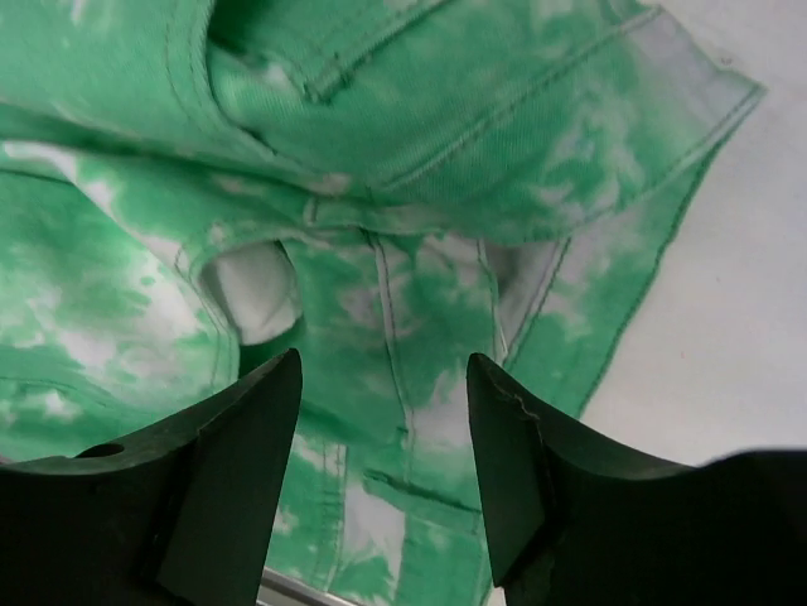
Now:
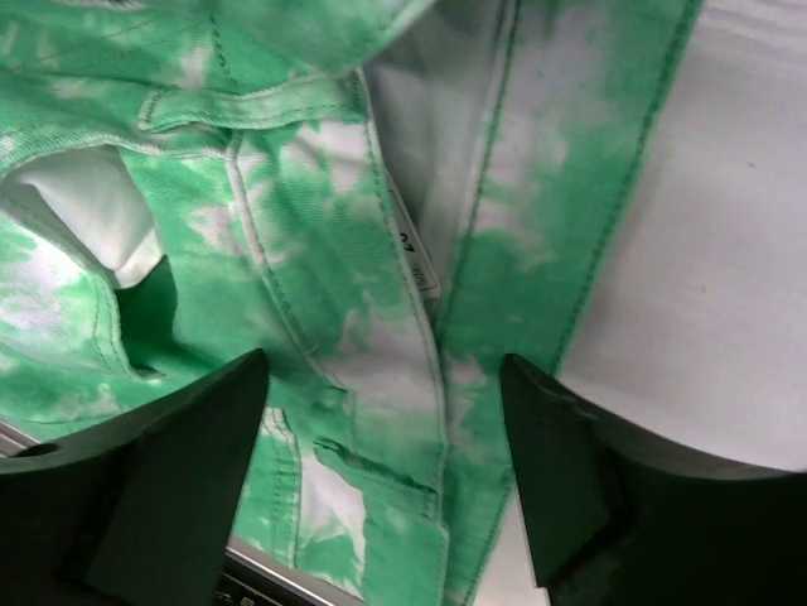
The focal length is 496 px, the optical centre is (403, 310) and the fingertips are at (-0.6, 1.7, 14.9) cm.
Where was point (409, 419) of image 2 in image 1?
[465, 454]
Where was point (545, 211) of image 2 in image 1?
[589, 301]
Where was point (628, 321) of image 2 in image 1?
[633, 377]
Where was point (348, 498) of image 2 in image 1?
[391, 522]
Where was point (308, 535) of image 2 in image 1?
[348, 558]
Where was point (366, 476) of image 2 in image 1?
[419, 501]
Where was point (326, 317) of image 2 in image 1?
[425, 376]
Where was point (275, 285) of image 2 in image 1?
[396, 353]
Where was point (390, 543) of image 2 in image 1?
[428, 559]
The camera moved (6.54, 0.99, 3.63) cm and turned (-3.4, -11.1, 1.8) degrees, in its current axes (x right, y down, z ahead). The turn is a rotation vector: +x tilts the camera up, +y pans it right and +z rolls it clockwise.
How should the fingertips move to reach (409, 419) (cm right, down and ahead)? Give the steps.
In image 1: (465, 454)
Lens distortion: small
With the camera's turn undone = (465, 454) rotated by (3.4, 11.1, -1.8) degrees = (569, 425)
Parallax in x = 569 − 409 = 160 px
Pixels from centre = 569 − 403 = 166 px
Depth = (focal length × move right − pixels from centre × move ahead) / parallax = (496 × 6.54 − 166 × 3.63) / 160 = (3243.84 − 602.58) / 160 = 2641.26 / 160 = 16.5 cm
Right of the camera = (x − centre x) × depth / focal length = (409 − 403) × 16.5 / 496 = 0.2 cm
Down from the camera = (y − centre y) × depth / focal length = (419 − 310) × 16.5 / 496 = 3.6 cm
Offset = (right, down, depth) − fingertips = (0.2, 3.6, 16.5) − (-0.6, 1.7, 14.9) = (0.8, 1.9, 1.6) cm
Would the fingertips close on that exact spot? no
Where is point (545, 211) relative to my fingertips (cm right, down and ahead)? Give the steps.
In image 1: (589, 301)
Lens distortion: small
With the camera's turn undone = (589, 301) rotated by (3.4, 11.1, -1.8) degrees = (709, 261)
Parallax in x = 709 − 545 = 164 px
Pixels from centre = 709 − 403 = 306 px
Depth = (focal length × move right − pixels from centre × move ahead) / parallax = (496 × 6.54 − 306 × 3.63) / 164 = (3243.84 − 1110.78) / 164 = 2133.06 / 164 = 13.0 cm
Right of the camera = (x − centre x) × depth / focal length = (545 − 403) × 13.0 / 496 = 3.7 cm
Down from the camera = (y − centre y) × depth / focal length = (211 − 310) × 13.0 / 496 = -2.6 cm
Offset = (right, down, depth) − fingertips = (3.7, -2.6, 13.0) − (-0.6, 1.7, 14.9) = (4.3, -4.3, -1.9) cm
Would the fingertips close on that exact spot? no
